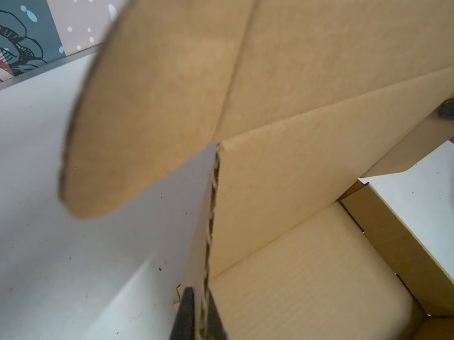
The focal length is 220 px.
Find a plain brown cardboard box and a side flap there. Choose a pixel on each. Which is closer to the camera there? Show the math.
Plain brown cardboard box: pixel (304, 73), depth ≈ 6.7 cm
Side flap there: pixel (443, 300), depth ≈ 24.9 cm
Comparison: 6.7 < 24.9
Closer: plain brown cardboard box
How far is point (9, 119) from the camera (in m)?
0.288
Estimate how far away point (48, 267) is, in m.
0.219
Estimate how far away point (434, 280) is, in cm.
25.1
